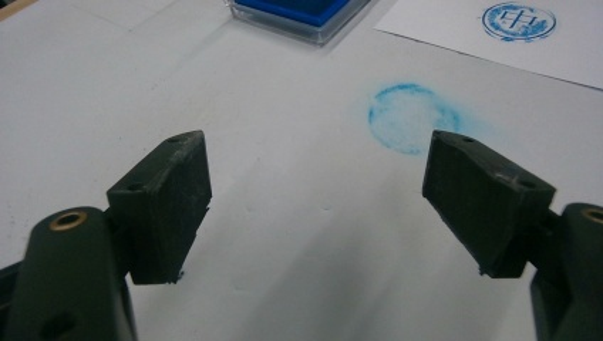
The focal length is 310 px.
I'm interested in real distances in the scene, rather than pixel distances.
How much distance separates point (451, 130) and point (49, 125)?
0.25 meters

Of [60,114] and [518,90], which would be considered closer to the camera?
[518,90]

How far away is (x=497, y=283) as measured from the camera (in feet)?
0.37

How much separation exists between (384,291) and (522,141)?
0.322ft

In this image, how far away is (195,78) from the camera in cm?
20.7

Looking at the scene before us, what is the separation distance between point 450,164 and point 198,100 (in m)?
0.15

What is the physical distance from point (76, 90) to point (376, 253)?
233 mm

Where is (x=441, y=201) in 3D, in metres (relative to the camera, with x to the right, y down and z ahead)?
(0.045, 0.010, 0.098)

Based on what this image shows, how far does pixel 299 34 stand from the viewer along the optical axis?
211mm

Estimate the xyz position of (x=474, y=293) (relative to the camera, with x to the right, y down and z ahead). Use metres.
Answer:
(0.064, 0.045, 0.113)

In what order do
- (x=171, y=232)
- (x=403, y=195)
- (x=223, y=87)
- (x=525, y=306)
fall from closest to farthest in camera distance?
(x=171, y=232) → (x=525, y=306) → (x=403, y=195) → (x=223, y=87)

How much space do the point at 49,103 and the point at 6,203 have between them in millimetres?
83

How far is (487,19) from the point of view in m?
0.20

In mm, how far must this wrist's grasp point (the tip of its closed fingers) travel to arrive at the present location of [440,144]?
41

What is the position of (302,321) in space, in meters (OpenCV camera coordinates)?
(0.000, 0.057, 0.116)

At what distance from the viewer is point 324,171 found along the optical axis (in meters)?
0.15

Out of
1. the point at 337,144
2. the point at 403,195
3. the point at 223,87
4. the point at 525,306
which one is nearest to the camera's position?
the point at 525,306

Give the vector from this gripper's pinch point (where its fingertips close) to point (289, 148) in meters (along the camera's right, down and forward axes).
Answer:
(-0.011, -0.007, 0.055)

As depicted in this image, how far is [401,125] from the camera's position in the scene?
0.16 metres

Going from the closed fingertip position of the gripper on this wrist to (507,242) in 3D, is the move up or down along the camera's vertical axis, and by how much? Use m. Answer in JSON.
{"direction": "down", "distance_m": 0.022}

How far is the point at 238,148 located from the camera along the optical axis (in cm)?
16.7

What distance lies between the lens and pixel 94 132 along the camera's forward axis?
191mm

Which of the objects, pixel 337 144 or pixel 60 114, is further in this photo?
pixel 60 114

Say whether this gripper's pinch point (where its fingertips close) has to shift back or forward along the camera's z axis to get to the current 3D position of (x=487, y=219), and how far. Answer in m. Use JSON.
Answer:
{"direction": "back", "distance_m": 0.028}

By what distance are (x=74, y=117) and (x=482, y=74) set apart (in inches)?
10.01

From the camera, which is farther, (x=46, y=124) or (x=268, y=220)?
(x=46, y=124)

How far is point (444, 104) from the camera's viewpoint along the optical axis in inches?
6.43
